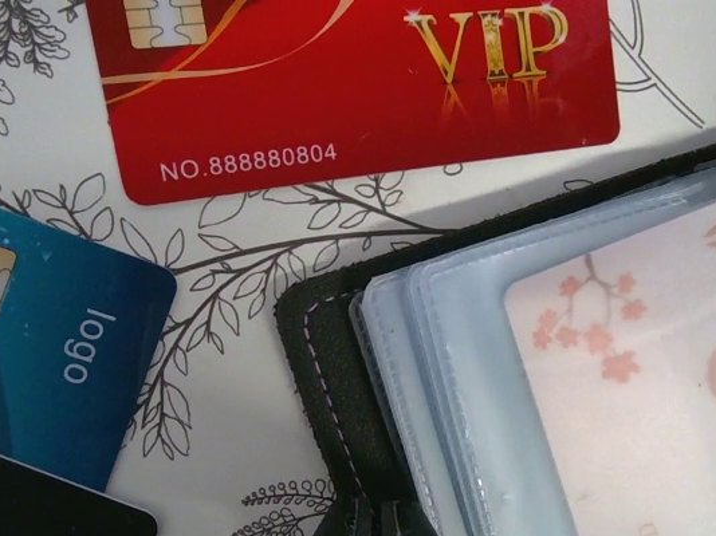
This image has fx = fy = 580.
Question: The red VIP card located at column 271, row 93 doesn't move. Which direction in the frame, up or down, does the pale blossom card located at column 675, row 327 have to travel to reach it?
Answer: up

Question: Sideways direction to move the gripper away from the pale blossom card located at column 675, row 327?
Answer: left

Question: Which direction, right or left, gets the red VIP card located at column 271, row 93 over to the pale blossom card located at column 675, row 327?
Answer: right

